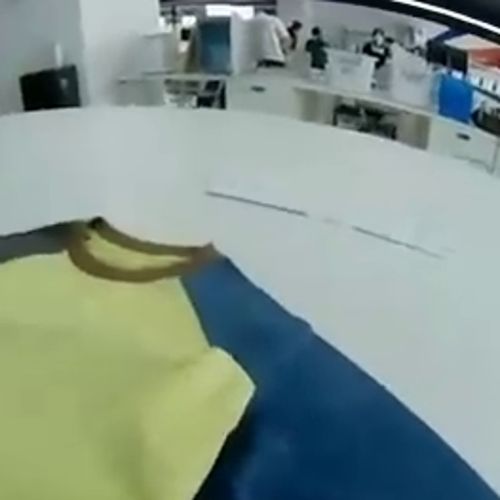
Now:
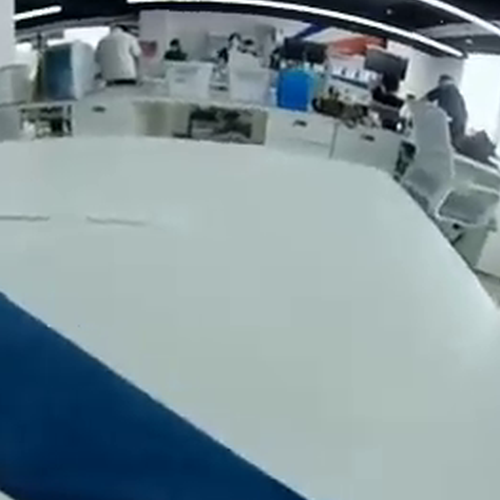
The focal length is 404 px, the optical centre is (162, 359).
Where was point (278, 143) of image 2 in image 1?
[442, 152]
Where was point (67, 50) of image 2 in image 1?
[226, 23]
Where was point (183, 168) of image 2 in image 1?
[413, 177]
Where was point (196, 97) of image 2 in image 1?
[358, 91]
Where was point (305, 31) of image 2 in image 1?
[443, 34]
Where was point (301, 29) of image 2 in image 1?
[439, 32]
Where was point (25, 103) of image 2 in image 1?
[174, 73]
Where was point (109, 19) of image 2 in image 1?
[245, 1]
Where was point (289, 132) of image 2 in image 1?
[453, 143]
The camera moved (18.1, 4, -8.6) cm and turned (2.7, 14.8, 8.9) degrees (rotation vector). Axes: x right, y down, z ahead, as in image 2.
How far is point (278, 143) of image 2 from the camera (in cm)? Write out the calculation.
In image 1: (442, 152)
Lens distortion: too large to triangulate
Depth by eye ≈ 197.1 cm
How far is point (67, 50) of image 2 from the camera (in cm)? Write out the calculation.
In image 1: (226, 23)
Lens distortion: too large to triangulate
Depth by eye ≈ 179.7 cm
